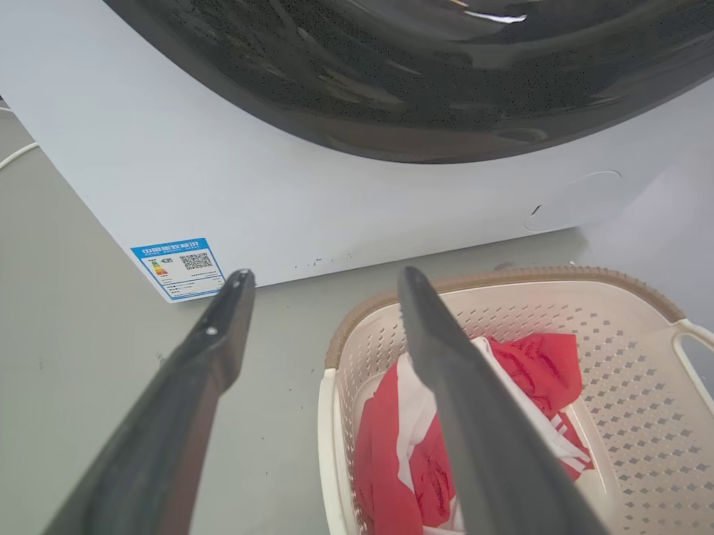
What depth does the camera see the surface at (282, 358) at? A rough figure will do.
Looks like 17 inches.
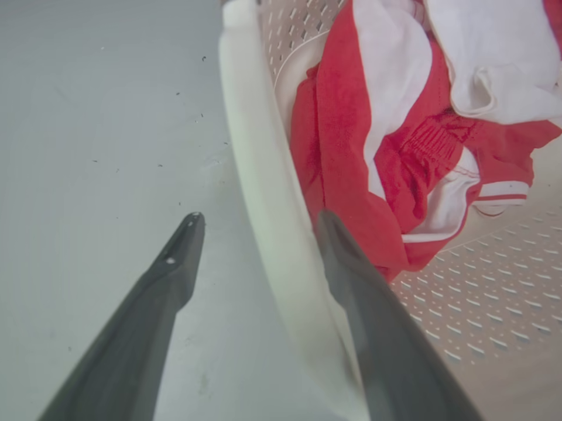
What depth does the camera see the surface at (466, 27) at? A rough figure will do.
Looks like 7 inches.
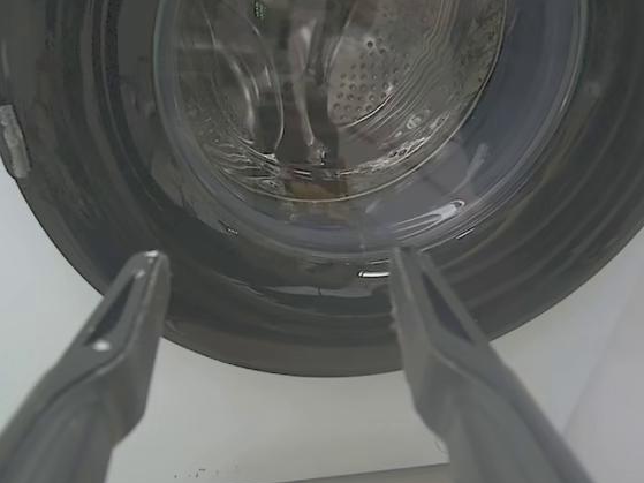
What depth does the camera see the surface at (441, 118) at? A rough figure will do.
Looks like 18 inches.
